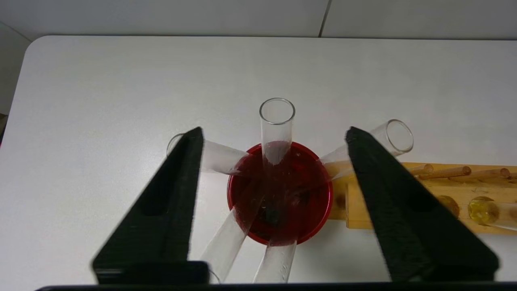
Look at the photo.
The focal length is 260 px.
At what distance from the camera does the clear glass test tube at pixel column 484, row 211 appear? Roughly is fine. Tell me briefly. About 19 centimeters from the camera.
